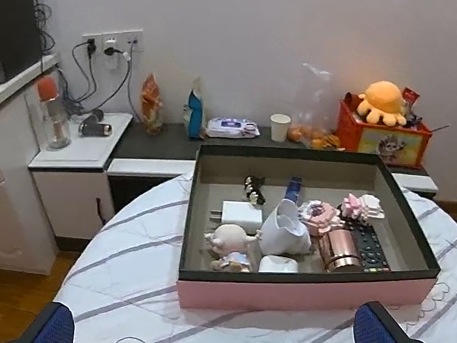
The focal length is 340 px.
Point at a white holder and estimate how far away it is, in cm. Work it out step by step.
Position in the image: (287, 226)
Endpoints: (283, 199), (285, 254)
Size in pixels = √((285 - 283)² + (254 - 199)²) = 55 px
Physical size ≈ 6.4 cm
Distance = focal length · physical size / size in pixels = 340 · 6.4 / 55 = 39.6 cm
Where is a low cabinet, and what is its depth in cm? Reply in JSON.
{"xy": [163, 144], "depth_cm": 120.1}
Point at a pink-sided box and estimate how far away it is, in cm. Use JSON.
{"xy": [307, 293], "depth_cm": 31.8}
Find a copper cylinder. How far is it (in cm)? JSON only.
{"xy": [338, 252], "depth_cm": 33.9}
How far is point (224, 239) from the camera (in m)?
0.37
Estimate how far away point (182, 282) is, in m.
0.32
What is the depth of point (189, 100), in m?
1.13
